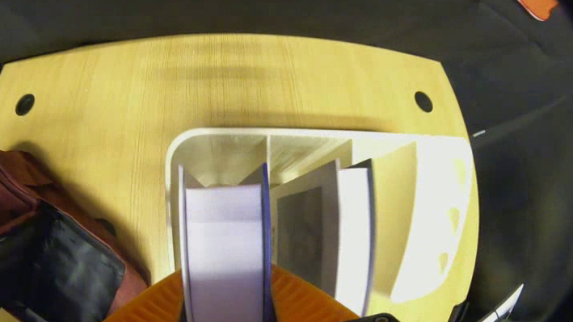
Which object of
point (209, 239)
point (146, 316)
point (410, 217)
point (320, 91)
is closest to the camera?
point (146, 316)

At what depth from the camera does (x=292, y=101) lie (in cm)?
44.7

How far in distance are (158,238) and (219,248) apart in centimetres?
30.4

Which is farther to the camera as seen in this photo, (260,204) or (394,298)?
(394,298)

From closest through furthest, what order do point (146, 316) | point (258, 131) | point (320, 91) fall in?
point (146, 316)
point (258, 131)
point (320, 91)

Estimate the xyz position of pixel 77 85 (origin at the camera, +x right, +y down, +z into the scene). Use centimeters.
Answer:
(-38.2, -16.8, 35.3)

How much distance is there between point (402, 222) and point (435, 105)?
0.416 metres

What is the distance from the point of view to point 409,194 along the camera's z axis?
0.276 meters

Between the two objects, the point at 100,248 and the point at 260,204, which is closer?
the point at 260,204

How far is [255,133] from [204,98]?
0.782 feet

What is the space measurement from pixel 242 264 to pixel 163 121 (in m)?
0.349

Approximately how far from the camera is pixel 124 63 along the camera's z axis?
1.256ft

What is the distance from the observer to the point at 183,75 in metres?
0.406

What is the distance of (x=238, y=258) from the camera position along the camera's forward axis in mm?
110

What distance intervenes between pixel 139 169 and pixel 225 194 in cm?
31.4

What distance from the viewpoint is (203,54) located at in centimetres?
42.3

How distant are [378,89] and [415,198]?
0.319m

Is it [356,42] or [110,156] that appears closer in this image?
[110,156]

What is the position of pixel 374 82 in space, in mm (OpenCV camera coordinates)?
(193, -179, 504)

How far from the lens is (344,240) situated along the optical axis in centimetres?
16.5

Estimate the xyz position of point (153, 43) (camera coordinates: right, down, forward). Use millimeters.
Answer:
(-237, -258, 402)

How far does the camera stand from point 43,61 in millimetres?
334

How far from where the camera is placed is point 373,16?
338 millimetres
